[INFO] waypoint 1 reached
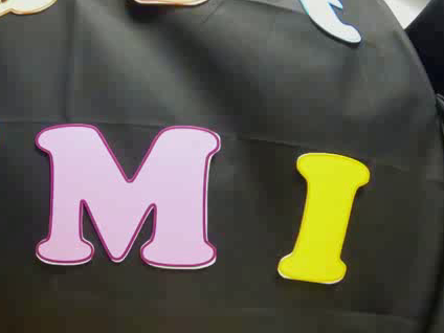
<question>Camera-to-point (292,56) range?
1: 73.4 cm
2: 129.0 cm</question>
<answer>1</answer>
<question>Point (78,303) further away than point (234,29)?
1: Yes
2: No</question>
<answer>2</answer>
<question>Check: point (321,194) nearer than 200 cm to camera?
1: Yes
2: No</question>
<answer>1</answer>
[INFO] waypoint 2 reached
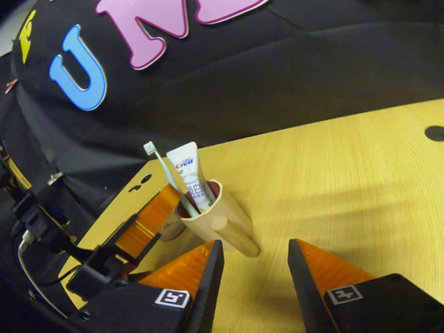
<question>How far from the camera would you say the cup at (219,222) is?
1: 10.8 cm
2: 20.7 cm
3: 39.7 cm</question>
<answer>2</answer>
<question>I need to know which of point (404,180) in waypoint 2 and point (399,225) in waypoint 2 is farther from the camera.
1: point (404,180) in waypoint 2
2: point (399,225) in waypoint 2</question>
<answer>1</answer>
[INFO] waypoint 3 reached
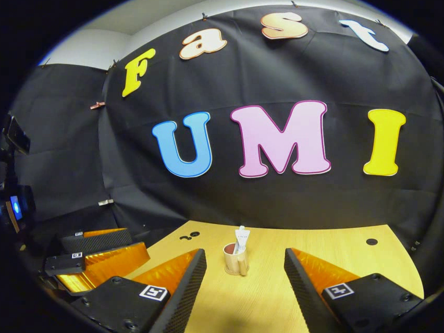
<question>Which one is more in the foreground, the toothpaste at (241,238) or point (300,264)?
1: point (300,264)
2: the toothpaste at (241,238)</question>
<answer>1</answer>
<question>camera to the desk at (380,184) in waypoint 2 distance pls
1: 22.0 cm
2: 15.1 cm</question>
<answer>1</answer>
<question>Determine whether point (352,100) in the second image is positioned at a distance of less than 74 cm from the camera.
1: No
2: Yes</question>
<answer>2</answer>
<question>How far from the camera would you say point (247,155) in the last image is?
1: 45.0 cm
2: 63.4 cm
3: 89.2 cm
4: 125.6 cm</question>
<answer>2</answer>
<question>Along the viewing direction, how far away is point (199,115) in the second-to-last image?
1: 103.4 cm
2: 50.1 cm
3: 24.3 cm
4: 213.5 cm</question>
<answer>2</answer>
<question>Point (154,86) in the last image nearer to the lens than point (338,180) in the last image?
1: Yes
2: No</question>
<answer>2</answer>
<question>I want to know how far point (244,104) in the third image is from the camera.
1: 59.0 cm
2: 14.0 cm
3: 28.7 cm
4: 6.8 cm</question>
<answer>1</answer>
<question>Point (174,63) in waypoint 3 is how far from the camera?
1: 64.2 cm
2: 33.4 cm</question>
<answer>1</answer>
